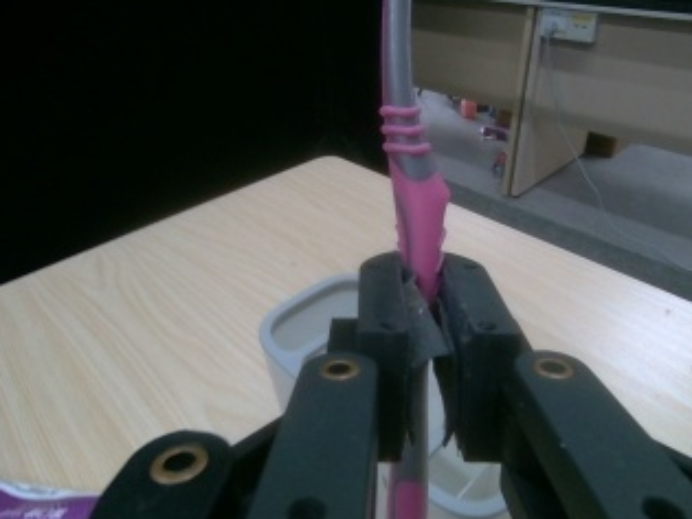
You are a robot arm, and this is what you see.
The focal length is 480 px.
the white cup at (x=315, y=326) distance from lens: 269 millimeters
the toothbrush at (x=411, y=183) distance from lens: 101 millimeters
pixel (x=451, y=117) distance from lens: 2527 millimeters
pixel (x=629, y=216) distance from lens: 1669 millimeters
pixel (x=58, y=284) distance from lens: 485 millimeters
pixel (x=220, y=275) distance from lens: 478 millimeters
